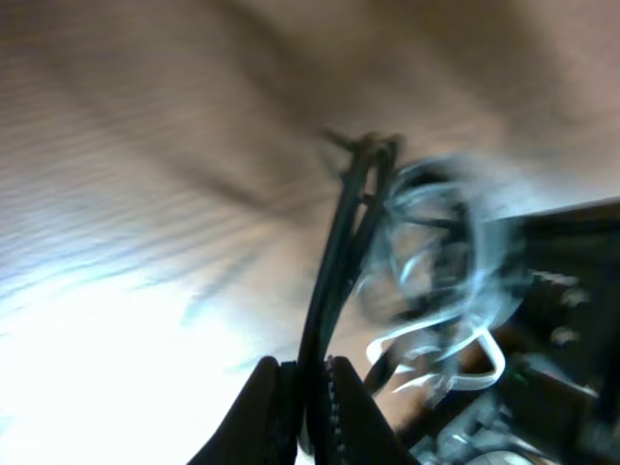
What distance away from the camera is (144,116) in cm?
21.1

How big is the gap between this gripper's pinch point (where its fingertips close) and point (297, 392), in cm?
1.2

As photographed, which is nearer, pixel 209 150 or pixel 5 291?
pixel 5 291

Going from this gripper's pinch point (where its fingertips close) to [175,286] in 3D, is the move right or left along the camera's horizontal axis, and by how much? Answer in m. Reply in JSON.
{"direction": "left", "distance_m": 0.073}

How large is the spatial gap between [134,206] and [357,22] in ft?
0.596

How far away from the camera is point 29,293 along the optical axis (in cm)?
19.5

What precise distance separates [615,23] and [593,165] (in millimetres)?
151

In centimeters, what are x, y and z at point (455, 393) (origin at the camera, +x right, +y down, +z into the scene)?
(12.7, 14.1, 36.8)

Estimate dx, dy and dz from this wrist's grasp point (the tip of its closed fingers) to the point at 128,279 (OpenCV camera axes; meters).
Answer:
(-0.093, -0.009, 0.124)

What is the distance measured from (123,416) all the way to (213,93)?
0.605 feet

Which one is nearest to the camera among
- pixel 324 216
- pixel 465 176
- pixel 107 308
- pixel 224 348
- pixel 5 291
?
pixel 5 291

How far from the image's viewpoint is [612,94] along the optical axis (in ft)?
1.535

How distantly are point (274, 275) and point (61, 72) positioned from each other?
0.514 ft

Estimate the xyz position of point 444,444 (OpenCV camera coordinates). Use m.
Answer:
(0.114, 0.180, 0.355)

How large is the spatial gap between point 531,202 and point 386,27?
23.4 centimetres

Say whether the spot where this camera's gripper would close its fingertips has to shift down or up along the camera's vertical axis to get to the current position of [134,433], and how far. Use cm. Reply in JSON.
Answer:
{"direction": "down", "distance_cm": 7.9}

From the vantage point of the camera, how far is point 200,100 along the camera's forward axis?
22.6 centimetres

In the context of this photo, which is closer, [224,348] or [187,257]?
[187,257]

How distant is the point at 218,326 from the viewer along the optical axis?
0.825 feet

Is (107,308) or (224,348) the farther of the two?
(224,348)

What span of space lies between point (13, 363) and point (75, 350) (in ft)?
0.086

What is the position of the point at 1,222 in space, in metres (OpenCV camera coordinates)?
(-0.139, -0.004, 0.185)

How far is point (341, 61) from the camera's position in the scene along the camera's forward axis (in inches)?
10.65

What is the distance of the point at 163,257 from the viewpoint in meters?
0.227

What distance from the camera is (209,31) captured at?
8.78 inches

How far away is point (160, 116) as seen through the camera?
8.50 inches

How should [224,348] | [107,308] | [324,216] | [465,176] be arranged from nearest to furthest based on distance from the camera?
[107,308] → [224,348] → [324,216] → [465,176]
